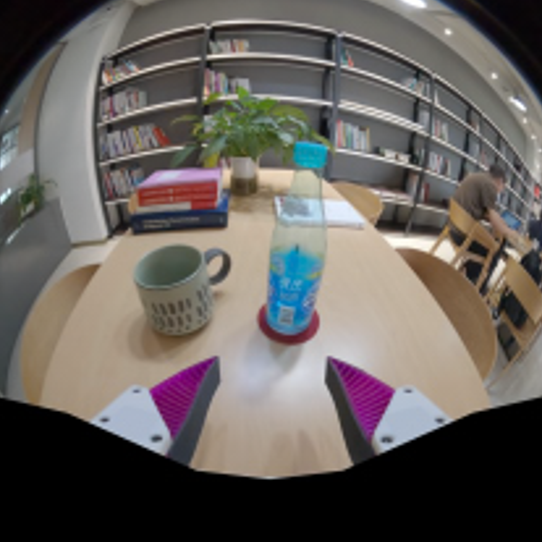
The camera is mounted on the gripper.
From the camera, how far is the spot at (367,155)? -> 170.2 centimeters.
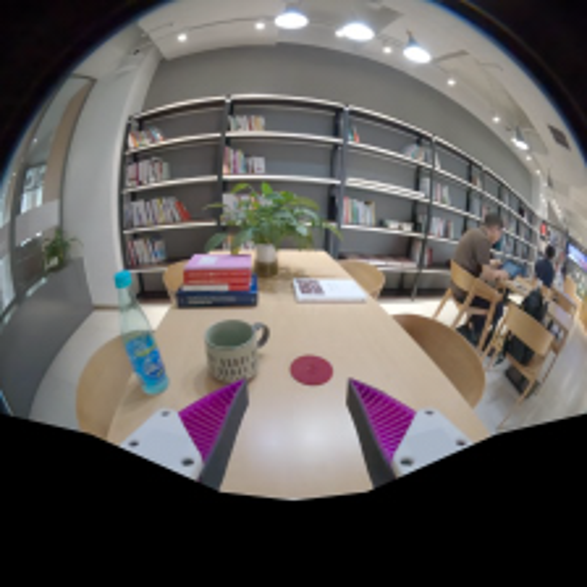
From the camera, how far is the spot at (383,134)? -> 192.5 centimeters.
